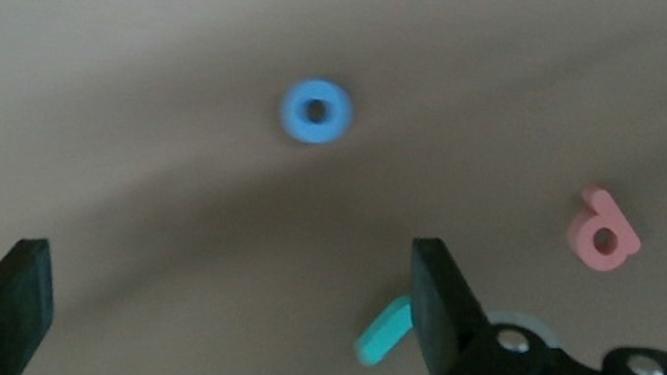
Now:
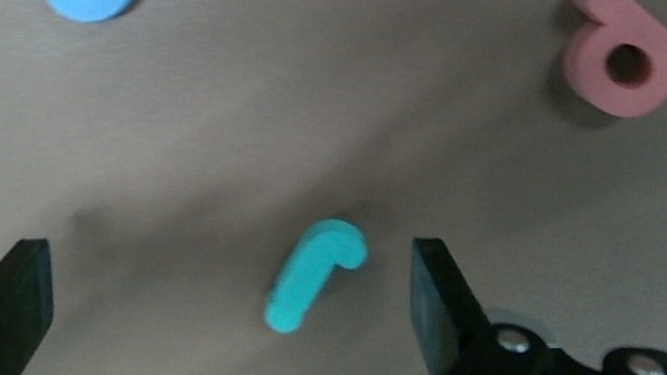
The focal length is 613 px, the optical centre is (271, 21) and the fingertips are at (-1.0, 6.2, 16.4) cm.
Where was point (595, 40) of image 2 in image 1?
[590, 222]
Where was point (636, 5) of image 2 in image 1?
[616, 207]
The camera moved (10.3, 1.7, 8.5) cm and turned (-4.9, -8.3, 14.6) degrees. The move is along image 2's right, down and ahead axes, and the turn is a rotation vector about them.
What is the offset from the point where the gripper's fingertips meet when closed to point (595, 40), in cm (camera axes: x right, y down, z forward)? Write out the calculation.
In image 1: (590, 222)
Lens distortion: small
With the camera's turn undone = (590, 222) rotated by (4.9, 8.3, -14.6) degrees = (743, 78)
Disparity in x = 743 - 595 = 148 px
Pixels from centre = 743 - 271 = 472 px
Depth = (focal length * move right - pixels from centre * move ahead) / disparity = (613 * 10.3 - 472 * 8.5) / 148 = (6313.9 - 4012) / 148 = 2301.9 / 148 = 15.6 cm
Right of the camera = (x - centre x) * depth / focal length = (595 - 271) * 15.6 / 613 = 8.2 cm
Down from the camera = (y - centre y) * depth / focal length = (40 - 21) * 15.6 / 613 = 0.5 cm
From the fingertips = (right, down, depth) - fingertips = (8.2, 0.5, 15.6) - (-1.0, 6.2, 16.4) = (9.2, -5.7, -0.8) cm
Would the fingertips close on that exact spot? no
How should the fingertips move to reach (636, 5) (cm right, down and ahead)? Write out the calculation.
In image 1: (616, 207)
Lens distortion: small
With the camera's turn undone = (616, 207) rotated by (4.9, 8.3, -14.6) degrees = (770, 56)
Disparity in x = 770 - 636 = 134 px
Pixels from centre = 770 - 271 = 499 px
Depth = (focal length * move right - pixels from centre * move ahead) / disparity = (613 * 10.3 - 499 * 8.5) / 134 = (6313.9 - 4241.5) / 134 = 2072.4 / 134 = 15.5 cm
Right of the camera = (x - centre x) * depth / focal length = (636 - 271) * 15.5 / 613 = 9.2 cm
Down from the camera = (y - centre y) * depth / focal length = (5 - 21) * 15.5 / 613 = -0.4 cm
From the fingertips = (right, down, depth) - fingertips = (9.2, -0.4, 15.5) - (-1.0, 6.2, 16.4) = (10.2, -6.6, -0.9) cm
Would the fingertips close on that exact spot? no
